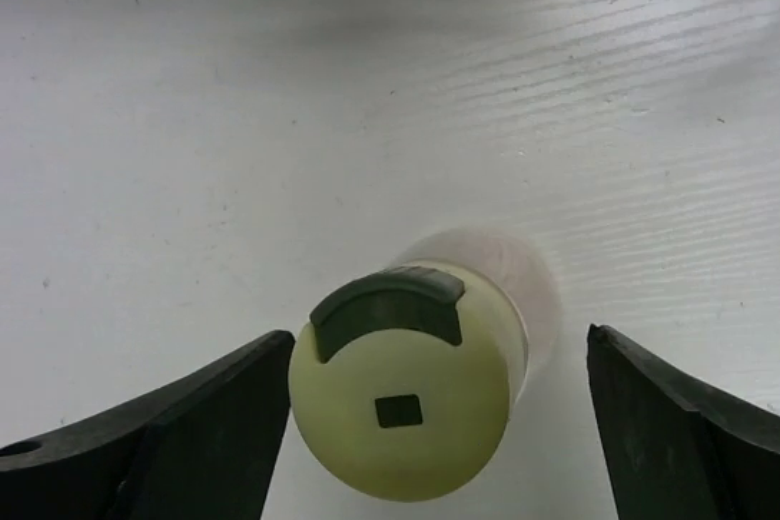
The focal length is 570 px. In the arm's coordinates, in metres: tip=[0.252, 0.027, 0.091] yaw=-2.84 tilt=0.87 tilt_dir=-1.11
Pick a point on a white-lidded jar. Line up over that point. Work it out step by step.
White-lidded jar: at (415, 358)
Going straight down, the gripper lands at: (441, 339)
Offset right in the image ≈ 0.006 m (as if seen from straight overhead; perspective puts the point's pixel left of the landing spot)
Offset up in the image ≈ 0.003 m
Image right, in the arm's axes = (cos(yaw), sin(yaw)) = (cos(-2.84), sin(-2.84)) = (-0.955, -0.297)
Image up, in the arm's axes = (-sin(yaw), cos(yaw)) = (0.297, -0.955)
Move = offset right · image right + offset up · image up = 0.006 · (-0.955, -0.297) + 0.003 · (0.297, -0.955) = (-0.005, -0.005) m
New position = tip + move = (0.252, 0.027) + (-0.005, -0.005) = (0.247, 0.022) m
Length of the move = √((-0.005)² + (-0.005)²) = 0.007 m
Lined up to begin with (within 0.02 m)? 0.007 < 0.02, so yes
